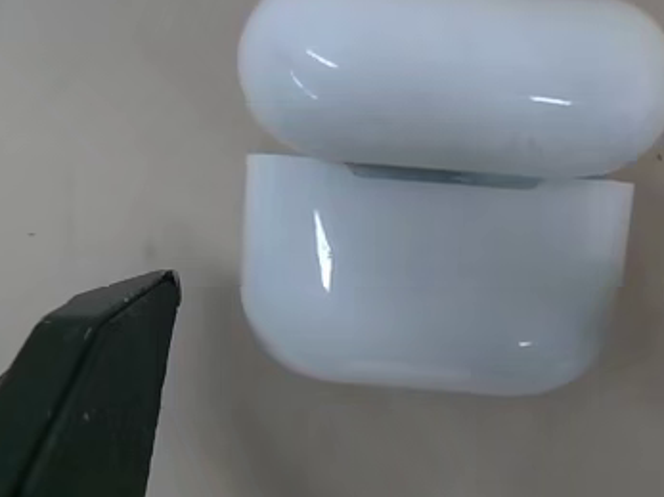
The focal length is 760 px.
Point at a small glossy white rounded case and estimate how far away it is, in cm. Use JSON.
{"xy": [441, 255], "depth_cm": 9.4}
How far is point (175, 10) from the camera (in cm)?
11.0
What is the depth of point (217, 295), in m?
0.113
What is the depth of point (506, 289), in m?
0.095
